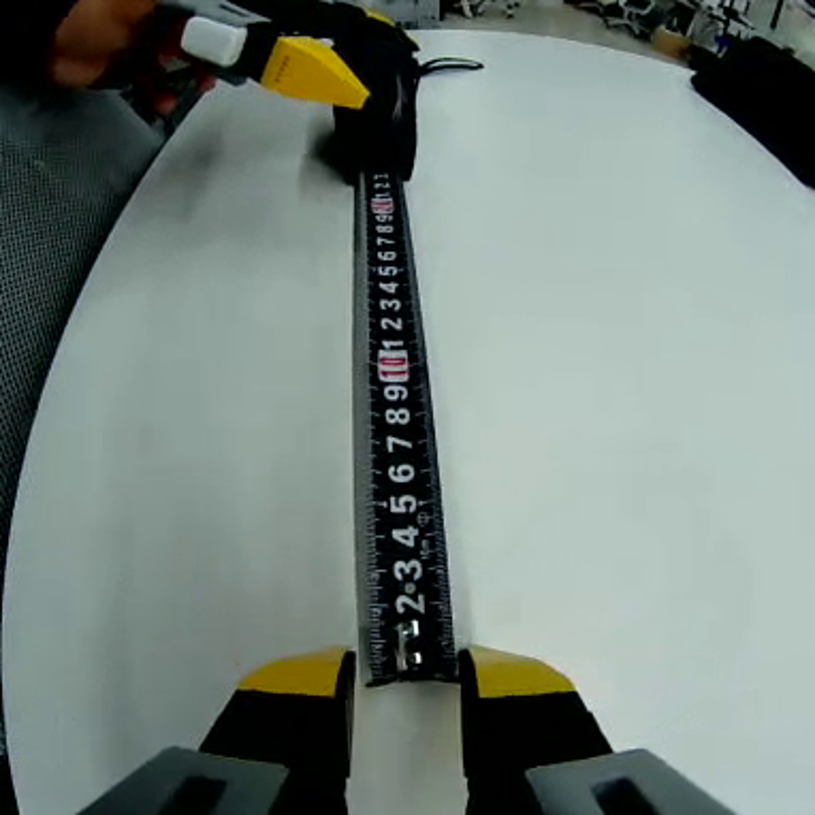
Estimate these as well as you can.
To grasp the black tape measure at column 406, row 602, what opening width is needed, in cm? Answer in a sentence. In reality, the black tape measure at column 406, row 602 is 2.3 cm wide.
